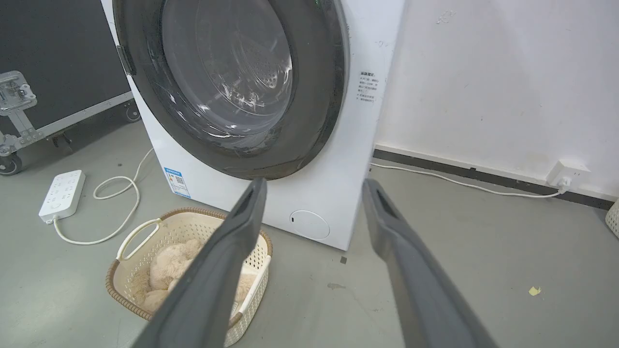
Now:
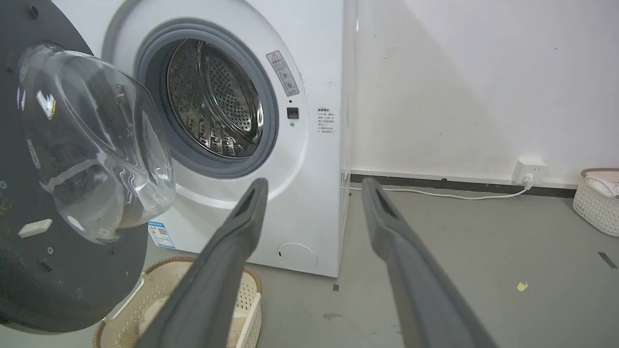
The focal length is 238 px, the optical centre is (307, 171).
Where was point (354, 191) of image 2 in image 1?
[374, 166]
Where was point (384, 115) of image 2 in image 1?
[423, 89]
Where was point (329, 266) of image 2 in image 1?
[339, 239]
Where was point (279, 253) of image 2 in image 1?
[292, 219]
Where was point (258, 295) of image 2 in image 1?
[268, 257]
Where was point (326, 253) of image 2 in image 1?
[339, 226]
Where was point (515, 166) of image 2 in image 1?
[554, 167]
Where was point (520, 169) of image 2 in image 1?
[558, 171]
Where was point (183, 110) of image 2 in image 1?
[207, 58]
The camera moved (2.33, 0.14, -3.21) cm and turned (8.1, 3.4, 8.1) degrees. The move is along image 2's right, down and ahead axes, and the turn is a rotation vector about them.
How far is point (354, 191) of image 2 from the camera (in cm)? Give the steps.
Same point in image 1: (374, 166)
Lens distortion: small
With the camera's turn undone = (374, 166) rotated by (-8.1, -3.4, -8.1) degrees = (360, 191)
Disparity in x = 360 − 354 = 6 px, too small to triangulate
Depth ≈ 104.0 cm
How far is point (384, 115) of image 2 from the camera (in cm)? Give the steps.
Same point in image 1: (423, 89)
Lens distortion: small
With the camera's turn undone = (423, 89) rotated by (-8.1, -3.4, -8.1) degrees = (392, 113)
Disparity in x = 392 − 384 = 8 px, too small to triangulate
Depth ≈ 93.0 cm
